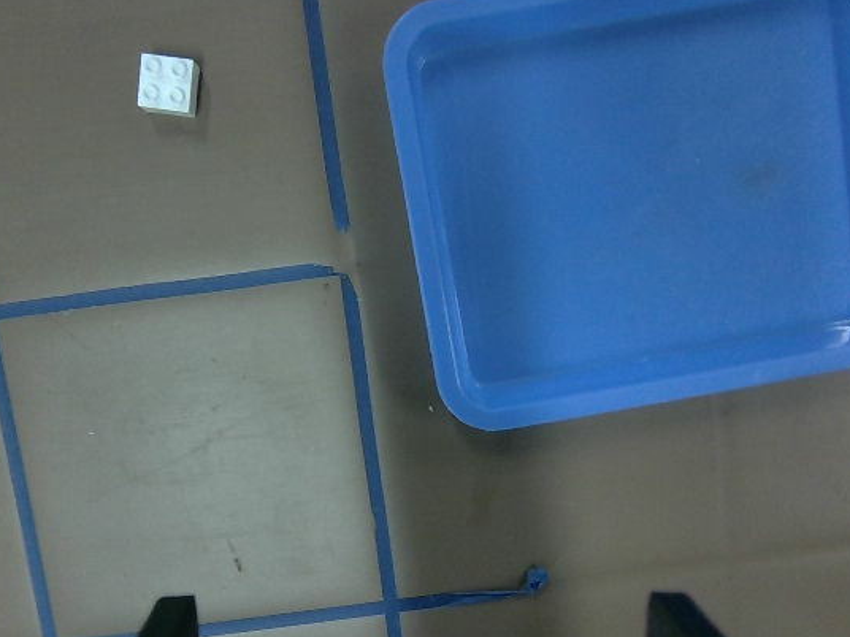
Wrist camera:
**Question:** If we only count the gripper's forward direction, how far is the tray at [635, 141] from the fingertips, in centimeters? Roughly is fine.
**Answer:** Around 34 centimeters to go.

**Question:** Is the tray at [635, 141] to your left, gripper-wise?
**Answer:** no

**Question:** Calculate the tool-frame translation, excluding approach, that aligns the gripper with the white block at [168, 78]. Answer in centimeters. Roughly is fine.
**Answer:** You'd move 14 centimeters to the left and 18 centimeters up.

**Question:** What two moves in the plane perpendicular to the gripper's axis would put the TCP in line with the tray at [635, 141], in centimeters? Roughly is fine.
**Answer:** Aligning the claw with the tray at [635, 141] in the end effector's frame takes 16 centimeters to the right and 15 centimeters up.

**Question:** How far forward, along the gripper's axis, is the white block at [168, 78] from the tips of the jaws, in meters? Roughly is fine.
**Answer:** Around 0.31 meters forward.

